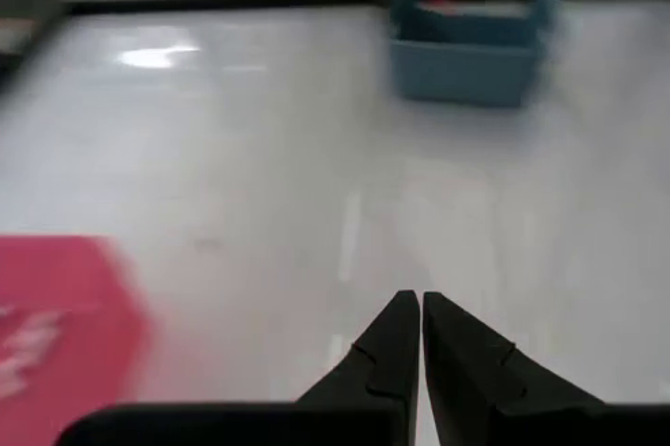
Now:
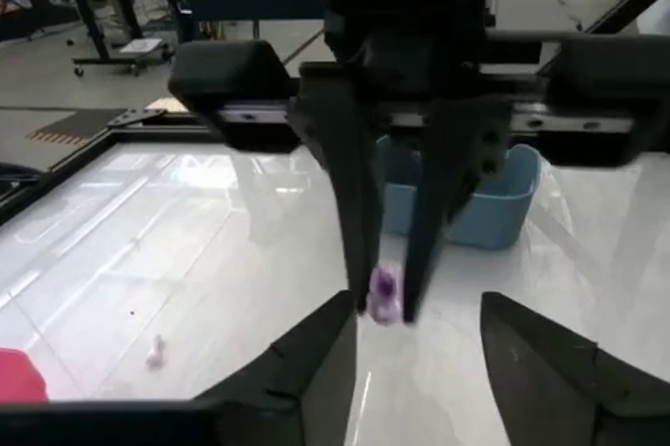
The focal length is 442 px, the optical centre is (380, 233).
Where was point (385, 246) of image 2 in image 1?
[393, 110]
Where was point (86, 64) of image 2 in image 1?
out of view
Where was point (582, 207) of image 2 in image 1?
[586, 59]
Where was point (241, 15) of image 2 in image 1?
out of view
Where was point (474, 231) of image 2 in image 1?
[488, 90]
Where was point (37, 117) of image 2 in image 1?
out of view
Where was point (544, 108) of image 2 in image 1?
out of view
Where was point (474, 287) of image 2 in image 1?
[491, 145]
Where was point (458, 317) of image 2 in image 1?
[480, 174]
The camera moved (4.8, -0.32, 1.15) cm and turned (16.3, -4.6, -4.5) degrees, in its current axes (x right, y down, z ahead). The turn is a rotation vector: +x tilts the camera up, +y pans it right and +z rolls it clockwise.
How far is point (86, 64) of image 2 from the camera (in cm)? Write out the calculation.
Match in image 1: out of view, so can't triangulate
Estimated depth: about 394.8 cm
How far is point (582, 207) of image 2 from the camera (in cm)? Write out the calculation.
Match in image 1: (586, 59)
Lens distortion: small
Corrected for the turn = (586, 59) rotated by (-16.3, 4.6, 4.5) degrees = (624, 206)
Shift in x = 624 - 582 = 42 px
Pixels from centre = 624 - 380 = 244 px
Depth = (focal length * move right - pixels from centre * move ahead) / shift = (442 * 4.8 - 244 * 1.15) / 42 = (2121.6 - 280.6) / 42 = 1841 / 42 = 43.8 cm
